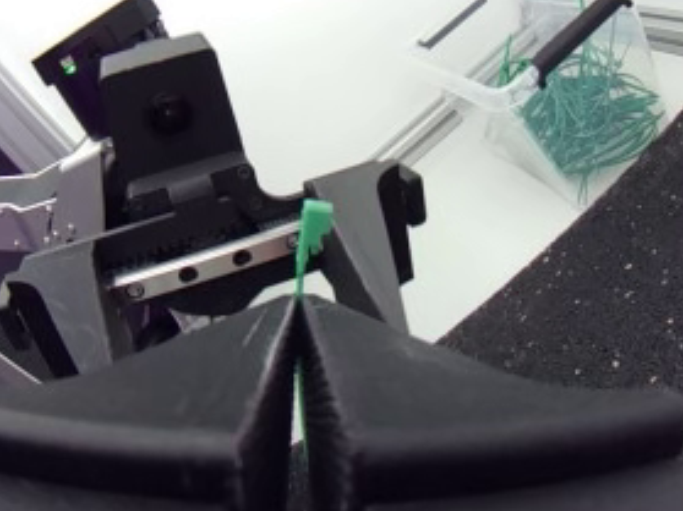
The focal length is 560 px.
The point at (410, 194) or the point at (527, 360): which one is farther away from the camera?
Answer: point at (527, 360)
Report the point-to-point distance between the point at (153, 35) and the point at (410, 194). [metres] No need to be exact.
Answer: 0.13
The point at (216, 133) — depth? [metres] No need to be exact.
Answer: 0.19
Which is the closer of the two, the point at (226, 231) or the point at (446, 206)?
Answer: point at (226, 231)
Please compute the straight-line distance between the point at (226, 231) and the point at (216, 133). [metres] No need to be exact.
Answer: 0.04
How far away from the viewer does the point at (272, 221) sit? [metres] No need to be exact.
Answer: 0.20
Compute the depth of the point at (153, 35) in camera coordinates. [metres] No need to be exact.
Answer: 0.22
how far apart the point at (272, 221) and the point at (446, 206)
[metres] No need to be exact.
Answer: 0.52
